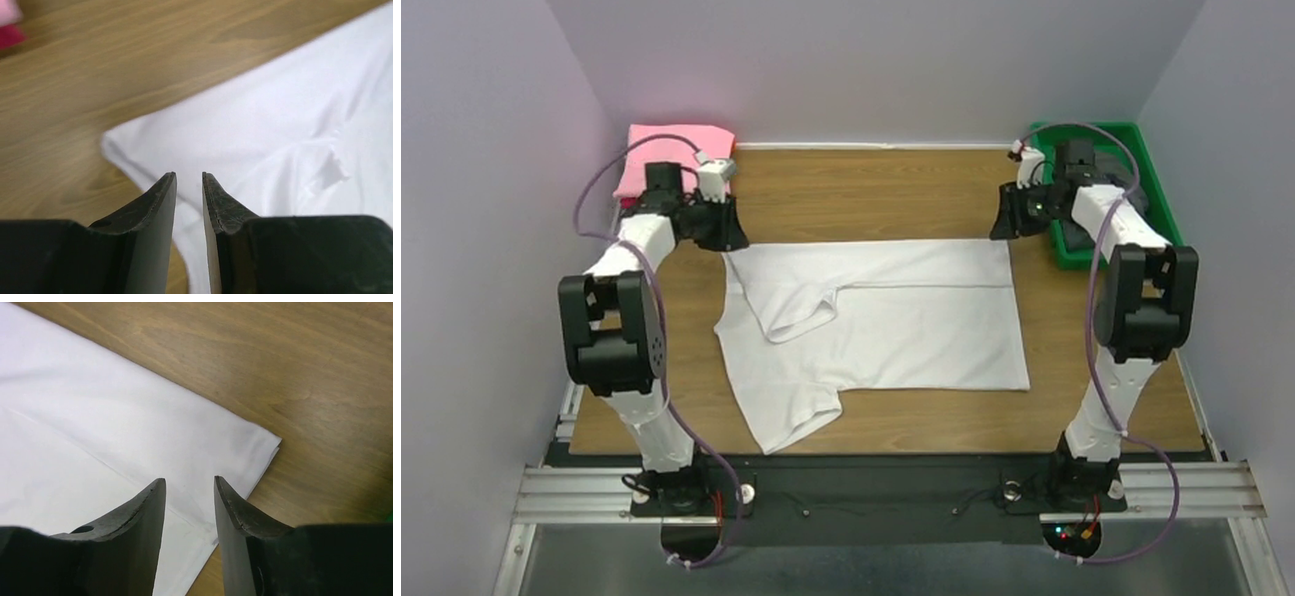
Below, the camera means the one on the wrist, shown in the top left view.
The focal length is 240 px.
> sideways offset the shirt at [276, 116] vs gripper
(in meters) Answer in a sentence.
Seen from the wrist camera, the shirt at [276, 116] is offset from the fingertips by 0.09 meters right.
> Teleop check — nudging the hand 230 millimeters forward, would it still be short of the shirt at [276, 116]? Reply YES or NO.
NO
